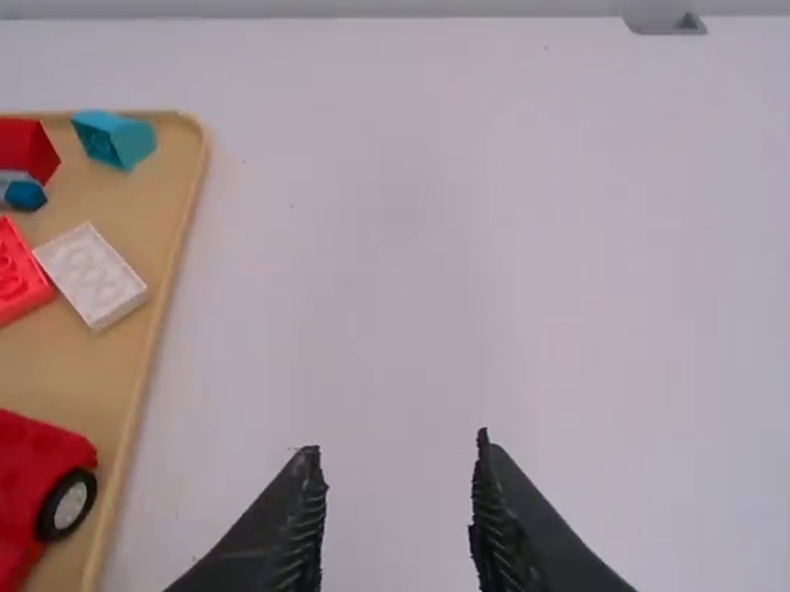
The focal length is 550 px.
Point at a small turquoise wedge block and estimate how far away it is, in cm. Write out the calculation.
Location: (115, 139)
Edge pixels: (105, 164), (117, 113)
Size in pixels = √((117 − 105)² + (164 − 113)²) = 52 px
Physical size ≈ 3.3 cm
Depth = focal length × physical size ÷ size in pixels = 550 × 3.3 ÷ 52 = 34.9 cm
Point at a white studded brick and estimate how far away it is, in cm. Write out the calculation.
Location: (93, 277)
Edge pixels: (64, 295), (118, 253)
Size in pixels = √((118 − 64)² + (295 − 253)²) = 68 px
Physical size ≈ 3.3 cm
Depth = focal length × physical size ÷ size in pixels = 550 × 3.3 ÷ 68 = 26.7 cm
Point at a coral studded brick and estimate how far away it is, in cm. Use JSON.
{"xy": [2, 271], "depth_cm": 27.8}
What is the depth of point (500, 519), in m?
0.083
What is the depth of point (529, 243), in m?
0.313
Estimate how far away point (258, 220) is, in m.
0.322
